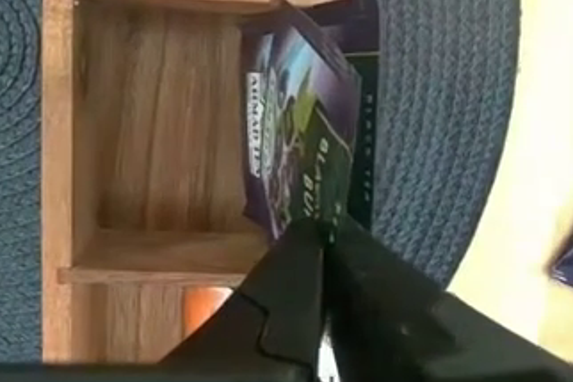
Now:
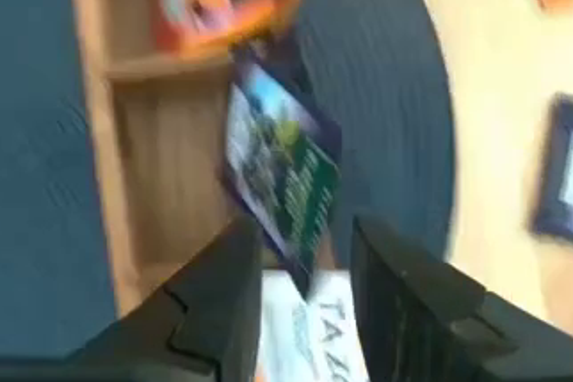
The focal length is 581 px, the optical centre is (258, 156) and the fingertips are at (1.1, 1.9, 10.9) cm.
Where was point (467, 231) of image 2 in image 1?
[476, 257]
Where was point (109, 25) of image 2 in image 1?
out of view
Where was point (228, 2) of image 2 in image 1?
out of view
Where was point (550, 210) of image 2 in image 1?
out of view
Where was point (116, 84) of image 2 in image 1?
out of view
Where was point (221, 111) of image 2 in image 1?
[228, 54]
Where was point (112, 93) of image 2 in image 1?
[79, 8]
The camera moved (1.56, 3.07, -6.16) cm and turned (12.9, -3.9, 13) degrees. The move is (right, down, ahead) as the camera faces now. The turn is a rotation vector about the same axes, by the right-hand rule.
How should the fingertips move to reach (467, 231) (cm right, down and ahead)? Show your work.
Same point in image 1: (476, 257)
Lens distortion: small
Corrected for the turn = (476, 257) rotated by (-12.9, 3.9, -13) degrees = (571, 341)
Parallax in y = 341 - 231 = 110 px
Pixels from centre = 341 - 156 = 185 px
Depth = (focal length * move down - pixels from centre * move ahead) / parallax = (581 * 3.07 - 185 * (-6.16)) / 110 = (1783.67 - (-1139.6)) / 110 = 2923.27 / 110 = 26.6 cm
Right of the camera = (x - centre x) * depth / focal length = (467 - 258) * 26.6 / 581 = 9.6 cm
Down from the camera = (y - centre y) * depth / focal length = (231 - 156) * 26.6 / 581 = 3.4 cm
From the fingertips = (right, down, depth) - fingertips = (9.6, 3.4, 26.6) - (1.1, 1.9, 10.9) = (8.5, 1.5, 15.7) cm
Would closing now pinch that exact spot? no
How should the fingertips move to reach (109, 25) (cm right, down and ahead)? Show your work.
Same point in image 1: out of view, so can't triangulate
Estimated depth ≈ 25.1 cm
Right of the camera = (x - centre x) * depth / focal length = (109 - 258) * 25.1 / 581 = -6.4 cm
Down from the camera = (y - centre y) * depth / focal length = (25 - 156) * 25.1 / 581 = -5.7 cm
From the fingertips = (right, down, depth) - fingertips = (-6.4, -5.7, 25.1) - (1.1, 1.9, 10.9) = (-7.5, -7.6, 14.2) cm
Would closing now pinch that exact spot? no
